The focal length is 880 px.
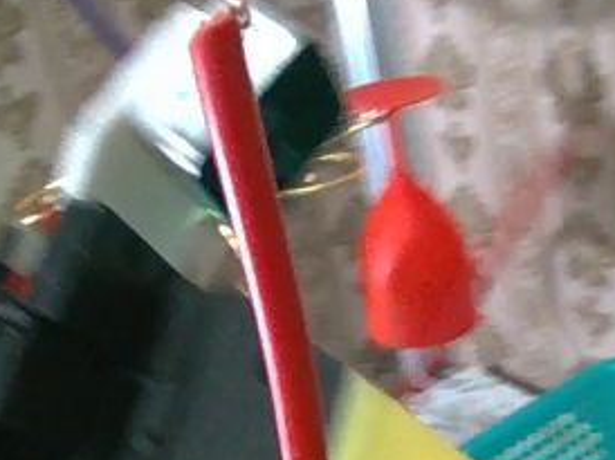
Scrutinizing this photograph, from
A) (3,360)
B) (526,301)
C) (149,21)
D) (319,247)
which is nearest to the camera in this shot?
(3,360)

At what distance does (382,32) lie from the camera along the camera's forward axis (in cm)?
80.8

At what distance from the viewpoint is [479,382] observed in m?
0.851

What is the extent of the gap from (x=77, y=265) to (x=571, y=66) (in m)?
0.564

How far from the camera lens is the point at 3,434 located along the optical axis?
15.6 centimetres

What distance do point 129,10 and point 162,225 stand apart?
22.16 inches

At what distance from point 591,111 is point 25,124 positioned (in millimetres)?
427

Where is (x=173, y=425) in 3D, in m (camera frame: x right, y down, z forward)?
(-0.026, 0.037, 0.165)

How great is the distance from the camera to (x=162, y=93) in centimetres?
20.0

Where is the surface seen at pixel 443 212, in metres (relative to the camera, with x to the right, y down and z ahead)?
(0.091, -0.011, 0.592)

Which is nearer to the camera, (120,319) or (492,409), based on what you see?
(120,319)

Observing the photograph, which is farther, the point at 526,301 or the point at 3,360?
the point at 526,301

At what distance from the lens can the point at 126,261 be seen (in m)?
0.168

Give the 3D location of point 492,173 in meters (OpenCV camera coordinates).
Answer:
(0.161, -0.047, 0.774)

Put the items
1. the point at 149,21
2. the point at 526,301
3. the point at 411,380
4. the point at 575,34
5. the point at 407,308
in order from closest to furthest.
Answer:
the point at 407,308 → the point at 575,34 → the point at 149,21 → the point at 526,301 → the point at 411,380

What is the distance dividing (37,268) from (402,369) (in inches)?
31.97

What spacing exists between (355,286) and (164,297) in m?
0.716

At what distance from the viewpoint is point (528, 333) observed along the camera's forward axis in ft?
2.654

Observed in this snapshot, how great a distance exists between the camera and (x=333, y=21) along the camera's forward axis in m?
0.816

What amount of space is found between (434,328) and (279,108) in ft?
1.350

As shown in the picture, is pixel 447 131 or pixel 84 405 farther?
pixel 447 131

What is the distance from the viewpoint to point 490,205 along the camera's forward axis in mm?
792

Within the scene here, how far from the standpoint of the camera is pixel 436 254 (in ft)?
1.910
